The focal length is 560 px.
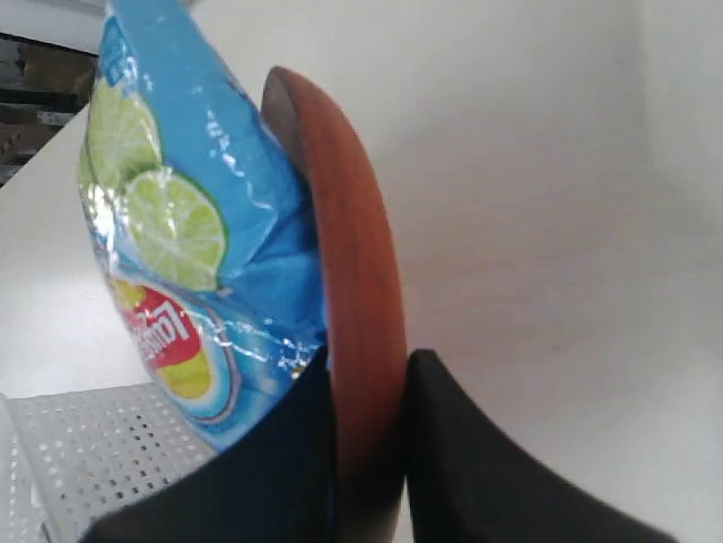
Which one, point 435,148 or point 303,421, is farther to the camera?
point 435,148

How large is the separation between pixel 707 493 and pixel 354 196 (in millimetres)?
121

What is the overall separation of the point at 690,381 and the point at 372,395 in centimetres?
9.8

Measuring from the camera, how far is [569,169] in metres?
0.17

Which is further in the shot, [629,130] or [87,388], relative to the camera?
[87,388]

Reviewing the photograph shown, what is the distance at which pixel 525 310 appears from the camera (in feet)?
0.58

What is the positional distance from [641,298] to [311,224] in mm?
96

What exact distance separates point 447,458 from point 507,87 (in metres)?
0.14

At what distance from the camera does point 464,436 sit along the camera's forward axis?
0.267ft

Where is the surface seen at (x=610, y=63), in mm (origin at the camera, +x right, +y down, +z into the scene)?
(70, -52, 158)

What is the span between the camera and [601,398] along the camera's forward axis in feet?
0.53

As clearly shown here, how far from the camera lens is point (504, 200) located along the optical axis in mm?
183

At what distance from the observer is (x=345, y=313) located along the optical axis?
9.5 cm

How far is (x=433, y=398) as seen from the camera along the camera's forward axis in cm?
9.3

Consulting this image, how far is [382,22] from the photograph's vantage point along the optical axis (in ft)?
0.72

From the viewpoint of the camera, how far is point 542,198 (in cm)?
17.3

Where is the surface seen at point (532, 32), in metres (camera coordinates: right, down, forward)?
(0.053, -0.067, 0.174)

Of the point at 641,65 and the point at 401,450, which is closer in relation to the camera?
the point at 401,450

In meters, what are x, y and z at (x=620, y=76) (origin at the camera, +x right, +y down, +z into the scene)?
(0.072, -0.048, 0.156)

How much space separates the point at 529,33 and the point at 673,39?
4.3 centimetres

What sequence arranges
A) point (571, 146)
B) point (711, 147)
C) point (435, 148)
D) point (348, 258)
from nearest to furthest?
point (348, 258) → point (711, 147) → point (571, 146) → point (435, 148)

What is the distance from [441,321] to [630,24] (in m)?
0.11

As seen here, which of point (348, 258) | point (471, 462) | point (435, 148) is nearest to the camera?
point (471, 462)
